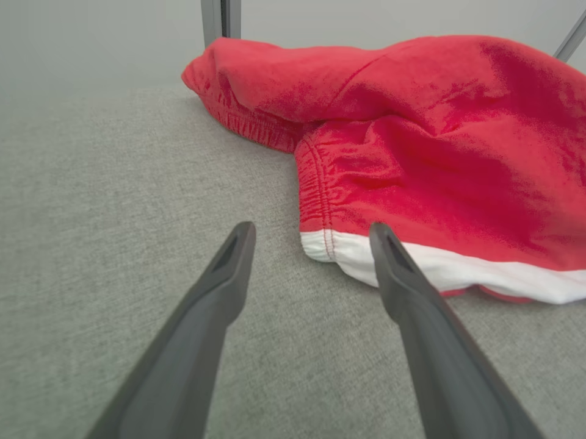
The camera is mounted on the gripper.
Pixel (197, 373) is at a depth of 6.5 cm.
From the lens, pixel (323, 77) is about 14.5 cm away.
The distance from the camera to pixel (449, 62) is 13.5 cm.
